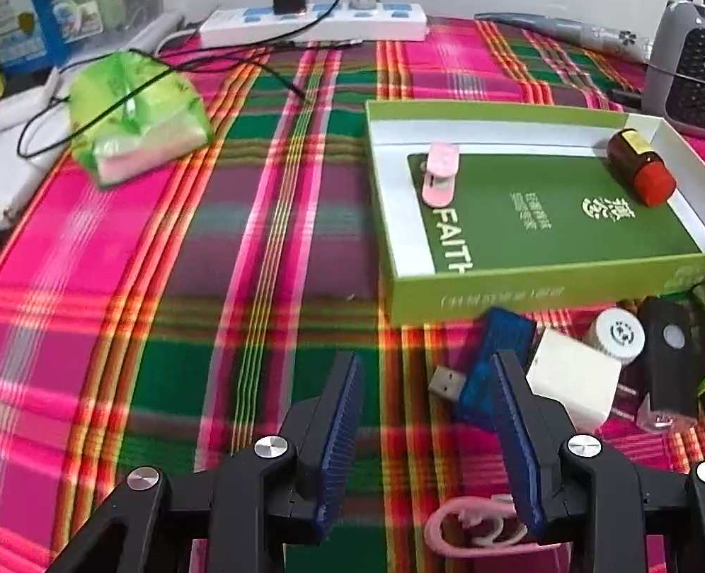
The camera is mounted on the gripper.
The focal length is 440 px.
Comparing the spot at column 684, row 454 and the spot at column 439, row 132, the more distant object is the spot at column 439, row 132.
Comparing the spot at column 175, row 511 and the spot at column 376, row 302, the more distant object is the spot at column 376, row 302.
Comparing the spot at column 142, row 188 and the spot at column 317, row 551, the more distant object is the spot at column 142, row 188.
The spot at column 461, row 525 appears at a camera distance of 14.1 centimetres.
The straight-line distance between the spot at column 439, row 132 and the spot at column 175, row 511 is 26.7 centimetres.
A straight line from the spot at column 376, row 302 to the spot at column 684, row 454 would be 16.5 centimetres long.
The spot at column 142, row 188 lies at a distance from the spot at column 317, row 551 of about 23.9 centimetres.
